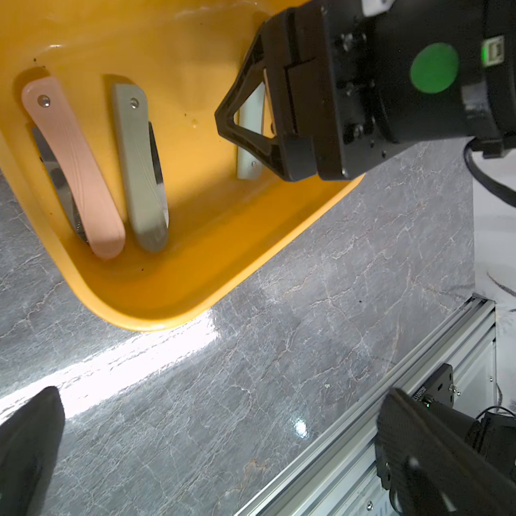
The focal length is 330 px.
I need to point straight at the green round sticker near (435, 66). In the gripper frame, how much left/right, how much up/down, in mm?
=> 77 mm to the right / 82 mm up.
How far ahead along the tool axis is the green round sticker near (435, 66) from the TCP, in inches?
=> Approximately 2.5 in.
